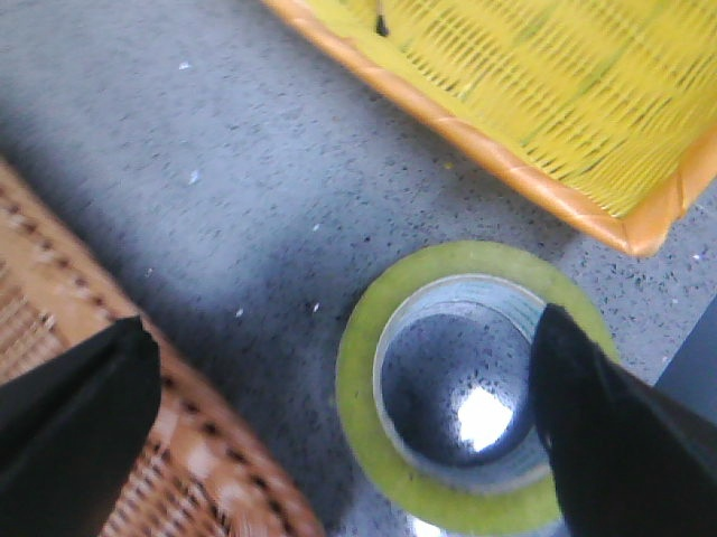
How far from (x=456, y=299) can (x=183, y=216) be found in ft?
0.482

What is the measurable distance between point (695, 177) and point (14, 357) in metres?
0.298

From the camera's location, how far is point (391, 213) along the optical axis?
0.932 feet

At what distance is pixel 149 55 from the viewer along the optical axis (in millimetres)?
317

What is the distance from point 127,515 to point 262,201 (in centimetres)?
15.6

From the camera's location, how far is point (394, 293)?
0.738 feet

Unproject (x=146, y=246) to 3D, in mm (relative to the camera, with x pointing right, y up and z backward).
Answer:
(-110, -2, -285)

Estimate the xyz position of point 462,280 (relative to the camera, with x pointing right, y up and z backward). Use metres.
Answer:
(0.042, -0.015, -0.226)

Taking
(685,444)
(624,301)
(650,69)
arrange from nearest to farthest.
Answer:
(685,444)
(624,301)
(650,69)

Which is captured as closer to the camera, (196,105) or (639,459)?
(639,459)

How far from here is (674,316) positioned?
0.870 feet

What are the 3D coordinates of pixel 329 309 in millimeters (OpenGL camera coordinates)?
(-15, -33, -272)

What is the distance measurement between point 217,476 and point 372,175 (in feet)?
0.530

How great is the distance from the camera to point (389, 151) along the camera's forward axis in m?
0.293

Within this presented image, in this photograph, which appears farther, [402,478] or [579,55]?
[579,55]

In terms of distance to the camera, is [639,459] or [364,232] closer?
[639,459]

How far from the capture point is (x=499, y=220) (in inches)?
11.07

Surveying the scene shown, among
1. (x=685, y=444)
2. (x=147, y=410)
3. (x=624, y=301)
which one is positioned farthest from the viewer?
(x=624, y=301)

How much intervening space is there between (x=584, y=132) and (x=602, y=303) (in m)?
0.088

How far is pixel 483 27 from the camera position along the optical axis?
0.304 meters

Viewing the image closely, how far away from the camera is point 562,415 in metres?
0.094

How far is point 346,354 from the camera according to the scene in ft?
0.717

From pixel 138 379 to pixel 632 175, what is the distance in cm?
20.7
